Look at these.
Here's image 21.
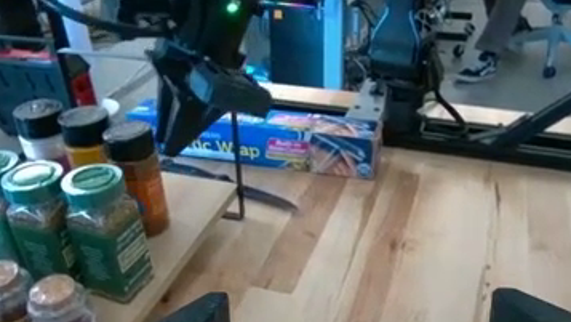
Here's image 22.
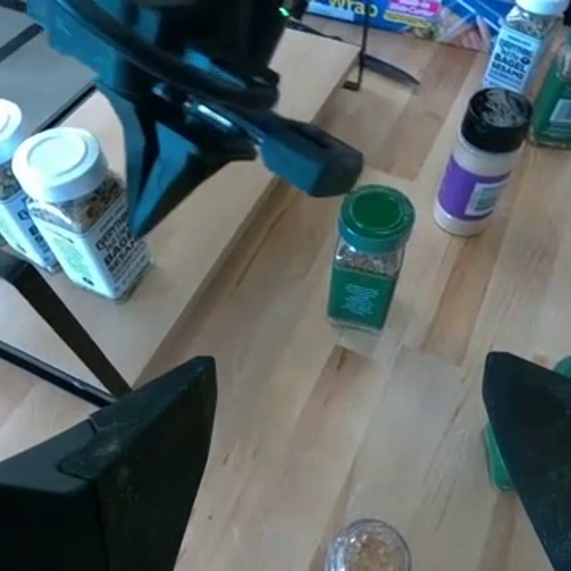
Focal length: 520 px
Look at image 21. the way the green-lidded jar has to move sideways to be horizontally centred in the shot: right.
